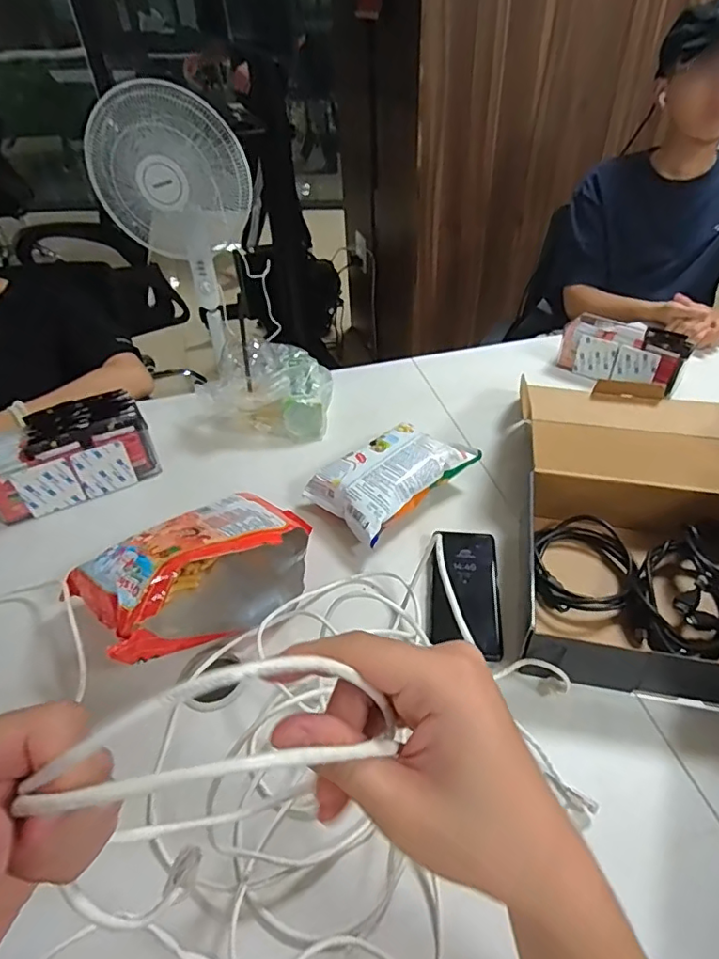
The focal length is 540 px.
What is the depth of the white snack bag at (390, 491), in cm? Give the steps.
Edge pixels: (363, 544), (477, 451)
Actual size ≈ 19.9 cm
Size in pixels = √((477 - 363)² + (544 - 451)²) = 147 px
Distance = focal length · actual size / size in pixels = 540 · 19.9 / 147 = 73.1 cm
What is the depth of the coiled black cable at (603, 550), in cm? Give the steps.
Edge pixels: (533, 569), (638, 570)
Actual size ≈ 12.5 cm
Size in pixels = √((638 - 533)² + (570 - 569)²) = 105 px
Distance = focal length · actual size / size in pixels = 540 · 12.5 / 105 = 64.3 cm
